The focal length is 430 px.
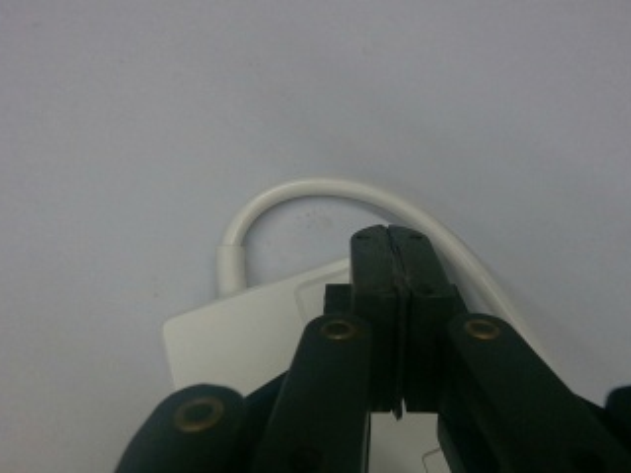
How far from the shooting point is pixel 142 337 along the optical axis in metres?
0.157

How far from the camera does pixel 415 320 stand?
7.5cm

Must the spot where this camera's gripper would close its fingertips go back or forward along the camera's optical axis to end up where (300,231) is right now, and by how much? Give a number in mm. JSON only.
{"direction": "forward", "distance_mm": 49}

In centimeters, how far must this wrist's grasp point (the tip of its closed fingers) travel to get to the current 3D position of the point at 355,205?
5.3

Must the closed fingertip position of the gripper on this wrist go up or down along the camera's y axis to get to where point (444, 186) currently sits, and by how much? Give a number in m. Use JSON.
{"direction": "up", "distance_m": 0.026}

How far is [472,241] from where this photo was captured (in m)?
0.154

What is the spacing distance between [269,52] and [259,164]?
0.178 feet

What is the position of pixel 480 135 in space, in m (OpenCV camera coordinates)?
(0.066, -0.041, 0.166)

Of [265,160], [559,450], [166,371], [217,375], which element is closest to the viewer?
[559,450]

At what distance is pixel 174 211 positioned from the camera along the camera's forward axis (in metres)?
0.171

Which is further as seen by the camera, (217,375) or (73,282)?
(73,282)

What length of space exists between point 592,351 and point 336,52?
0.154 m

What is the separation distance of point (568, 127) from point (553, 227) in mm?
44

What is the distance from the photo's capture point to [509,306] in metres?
0.140

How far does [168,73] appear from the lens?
0.191 metres

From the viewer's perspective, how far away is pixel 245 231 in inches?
6.22

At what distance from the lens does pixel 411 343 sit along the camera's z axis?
75mm

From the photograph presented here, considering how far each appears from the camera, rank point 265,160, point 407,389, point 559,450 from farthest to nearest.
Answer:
point 265,160 → point 407,389 → point 559,450

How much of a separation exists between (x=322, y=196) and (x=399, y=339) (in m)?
0.093

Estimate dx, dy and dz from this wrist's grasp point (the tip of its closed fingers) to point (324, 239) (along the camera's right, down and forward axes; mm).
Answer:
(-14, -5, 48)

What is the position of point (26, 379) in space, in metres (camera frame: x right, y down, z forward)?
(-0.101, 0.050, 0.158)

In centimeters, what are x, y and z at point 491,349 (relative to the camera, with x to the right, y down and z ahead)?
(2.8, 1.8, 6.5)

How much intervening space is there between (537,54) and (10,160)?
0.225 metres

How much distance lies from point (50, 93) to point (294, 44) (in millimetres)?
108

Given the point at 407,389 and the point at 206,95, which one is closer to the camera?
the point at 407,389

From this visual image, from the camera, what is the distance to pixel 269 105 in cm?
18.1
